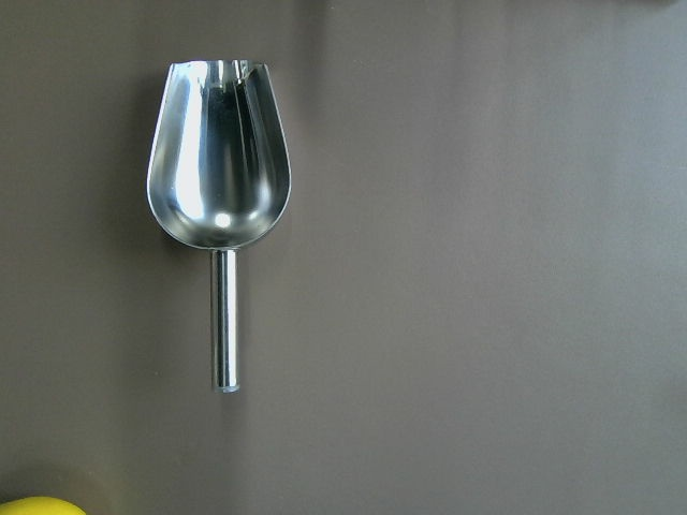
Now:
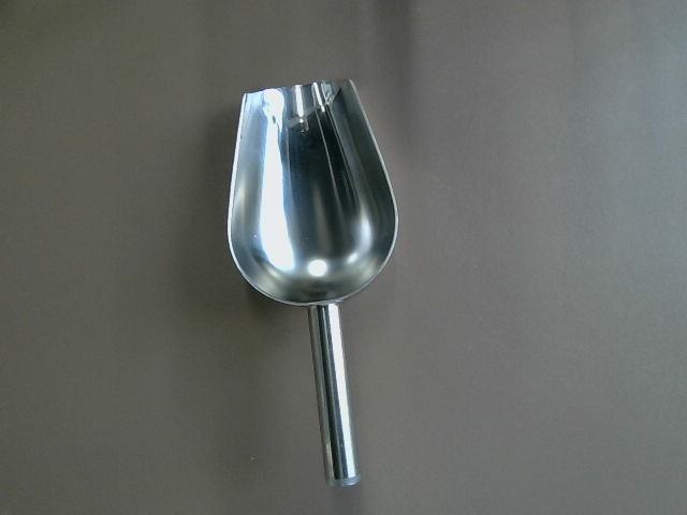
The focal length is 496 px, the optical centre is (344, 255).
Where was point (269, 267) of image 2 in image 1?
[181, 215]
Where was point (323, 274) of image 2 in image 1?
[227, 225]
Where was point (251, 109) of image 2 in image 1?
[177, 78]
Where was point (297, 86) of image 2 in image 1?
[220, 61]
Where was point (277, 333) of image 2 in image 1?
[186, 271]
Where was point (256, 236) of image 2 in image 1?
[172, 188]
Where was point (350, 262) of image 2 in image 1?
[251, 218]
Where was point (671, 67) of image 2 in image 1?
[527, 87]
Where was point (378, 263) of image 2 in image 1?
[272, 221]
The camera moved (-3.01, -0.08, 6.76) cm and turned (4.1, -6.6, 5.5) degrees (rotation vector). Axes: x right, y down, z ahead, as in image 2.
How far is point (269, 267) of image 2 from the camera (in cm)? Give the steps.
Match in image 1: (181, 215)
Lens distortion: small
With the camera's turn undone = (181, 215) rotated by (-4.1, 6.6, -5.5) degrees = (241, 264)
Shift in x = 241 - 269 = -28 px
Pixels from centre = 241 - 344 = -103 px
Depth = (focal length · move right - pixels from centre · move ahead) / shift = (496 · (-3.01) - (-103) · 6.76) / (-28) = (-1492.96 - (-696.28)) / (-28) = -796.68 / (-28) = 28.5 cm
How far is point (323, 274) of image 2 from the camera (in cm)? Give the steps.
Match in image 1: (227, 225)
Lens distortion: small
With the camera's turn undone = (227, 225) rotated by (-4.1, 6.6, -5.5) degrees = (285, 269)
Shift in x = 285 - 323 = -38 px
Pixels from centre = 285 - 344 = -59 px
Depth = (focal length · move right - pixels from centre · move ahead) / shift = (496 · (-3.01) - (-59) · 6.76) / (-38) = (-1492.96 - (-398.84)) / (-38) = -1094.12 / (-38) = 28.8 cm
